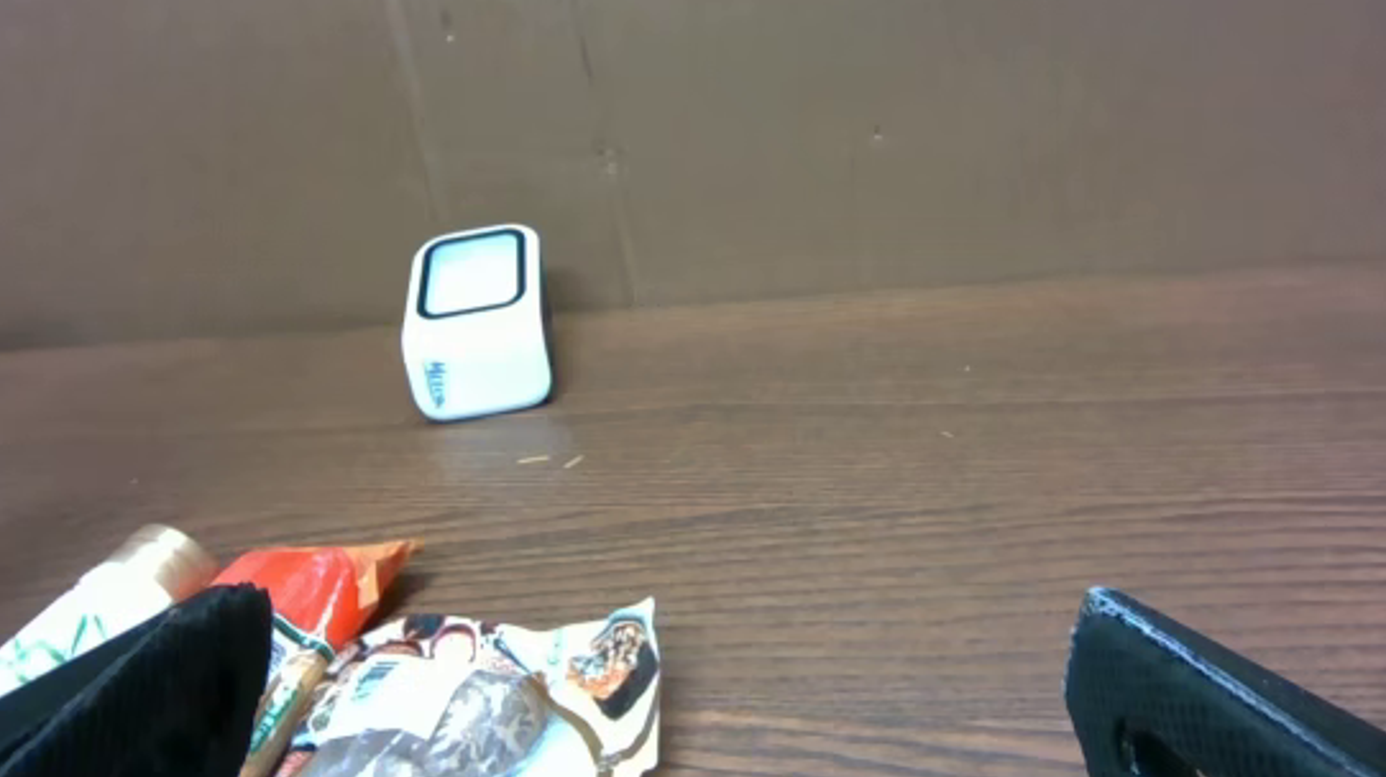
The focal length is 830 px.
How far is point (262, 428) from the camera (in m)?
0.57
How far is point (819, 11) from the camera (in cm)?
54.6
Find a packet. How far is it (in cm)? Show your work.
Location: (461, 704)
Opposite edges: (315, 695), (655, 695)
Size in pixels = 655 - 315 = 340 px
True size ≈ 12.7 cm
Distance from the camera = focal length * true size / size in pixels = 830 * 12.7 / 340 = 31.0 cm
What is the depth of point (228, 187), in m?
0.69
